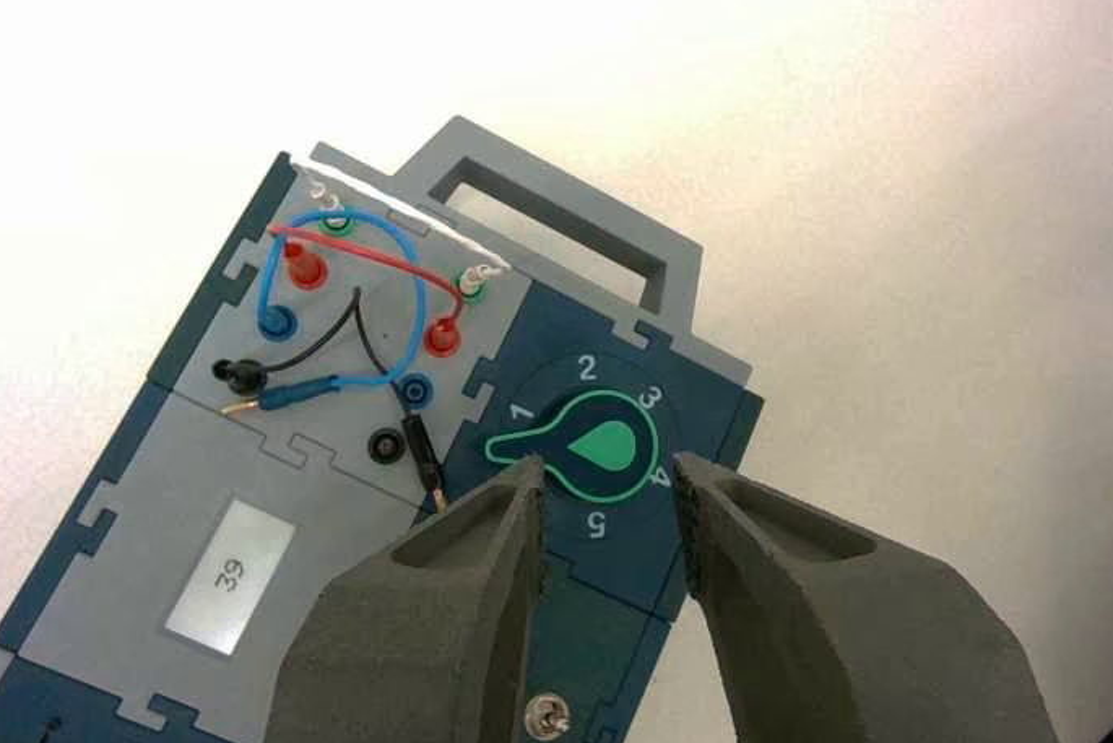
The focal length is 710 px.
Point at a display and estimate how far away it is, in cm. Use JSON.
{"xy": [229, 574], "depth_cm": 25.9}
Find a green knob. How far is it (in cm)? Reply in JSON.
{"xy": [601, 443], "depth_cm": 26.9}
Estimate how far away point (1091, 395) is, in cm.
44.1
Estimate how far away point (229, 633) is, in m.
0.256
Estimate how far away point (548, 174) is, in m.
0.301
